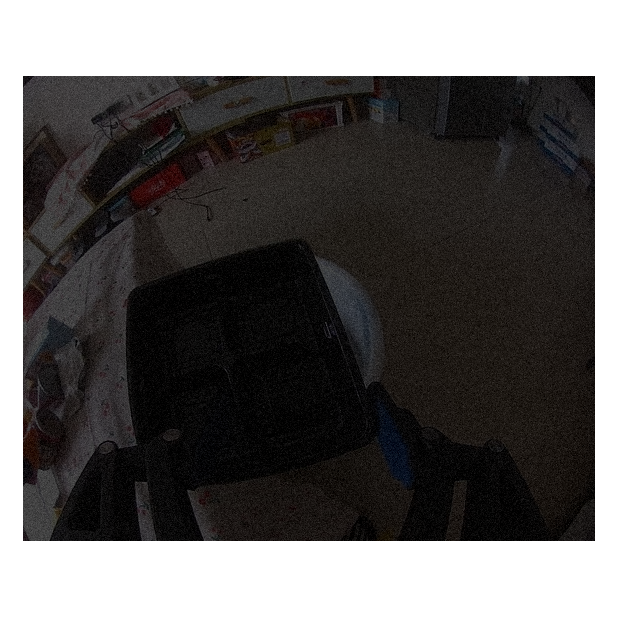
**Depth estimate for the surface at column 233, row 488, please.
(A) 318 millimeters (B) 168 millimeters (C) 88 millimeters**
(B)

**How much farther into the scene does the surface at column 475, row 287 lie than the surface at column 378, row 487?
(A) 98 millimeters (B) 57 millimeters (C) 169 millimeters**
(C)

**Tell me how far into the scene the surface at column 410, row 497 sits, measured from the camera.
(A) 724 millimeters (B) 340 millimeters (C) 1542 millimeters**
(B)

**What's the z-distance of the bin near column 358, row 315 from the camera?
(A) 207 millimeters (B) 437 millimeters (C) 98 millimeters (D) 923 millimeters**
(A)

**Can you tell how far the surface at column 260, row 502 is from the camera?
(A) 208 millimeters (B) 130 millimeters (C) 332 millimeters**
(A)

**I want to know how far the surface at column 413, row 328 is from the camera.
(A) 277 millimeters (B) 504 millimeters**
(B)

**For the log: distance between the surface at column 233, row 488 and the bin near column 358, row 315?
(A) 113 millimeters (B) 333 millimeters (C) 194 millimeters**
(C)

